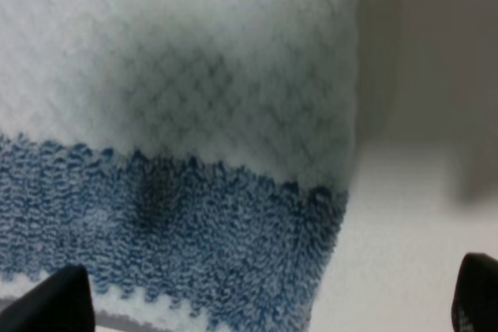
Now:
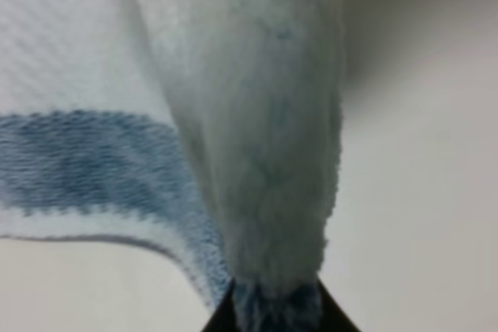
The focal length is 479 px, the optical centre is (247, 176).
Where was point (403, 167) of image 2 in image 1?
out of view
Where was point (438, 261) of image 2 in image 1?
out of view
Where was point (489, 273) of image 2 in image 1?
out of view
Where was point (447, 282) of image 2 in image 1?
out of view
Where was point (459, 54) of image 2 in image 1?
out of view
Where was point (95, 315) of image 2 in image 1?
out of view
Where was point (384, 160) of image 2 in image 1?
out of view
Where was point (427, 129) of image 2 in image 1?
out of view
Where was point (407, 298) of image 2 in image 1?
out of view
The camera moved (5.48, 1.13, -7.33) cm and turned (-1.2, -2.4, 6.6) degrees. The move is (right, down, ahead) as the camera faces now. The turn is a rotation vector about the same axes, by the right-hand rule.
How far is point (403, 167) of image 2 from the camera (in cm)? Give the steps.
Same point in image 1: out of view, so can't triangulate
Estimated depth ≈ 23.0 cm
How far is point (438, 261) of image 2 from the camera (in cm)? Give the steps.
Same point in image 1: out of view, so can't triangulate
Estimated depth ≈ 24.7 cm
